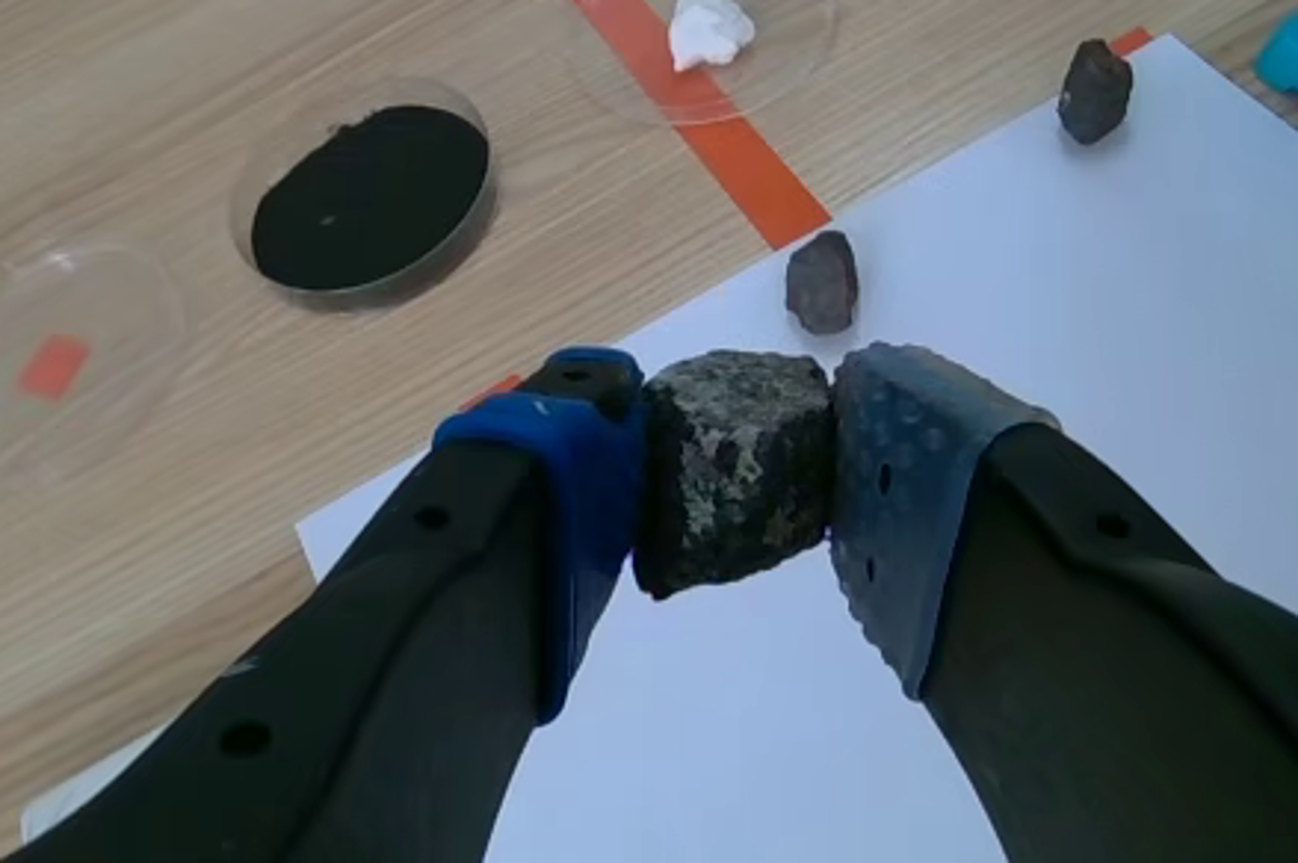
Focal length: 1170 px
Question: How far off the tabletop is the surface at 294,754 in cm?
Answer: Measured up from the tabletop, the surface at 294,754 is at 20.2 cm.

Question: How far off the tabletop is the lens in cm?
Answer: The lens's height over the tabletop is 27.3 cm.

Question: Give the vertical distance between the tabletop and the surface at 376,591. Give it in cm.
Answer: Relative to the tabletop, the height of the surface at 376,591 is 19.2 cm.

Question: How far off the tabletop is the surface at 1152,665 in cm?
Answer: Measured up from the tabletop, the surface at 1152,665 is at 18.1 cm.

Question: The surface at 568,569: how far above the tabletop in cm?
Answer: Measured up from the tabletop, the surface at 568,569 is at 16.3 cm.

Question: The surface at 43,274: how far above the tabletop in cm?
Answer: Relative to the tabletop, the height of the surface at 43,274 is 0.0 cm.

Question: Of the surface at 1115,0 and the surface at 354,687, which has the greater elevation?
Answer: Of the surface at 1115,0 and the surface at 354,687, the surface at 354,687 is higher.

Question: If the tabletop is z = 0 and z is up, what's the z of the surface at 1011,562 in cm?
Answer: The surface at 1011,562 is 16.8 cm above the tabletop.

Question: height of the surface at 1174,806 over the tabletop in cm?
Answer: Relative to the tabletop, the height of the surface at 1174,806 is 17.8 cm.

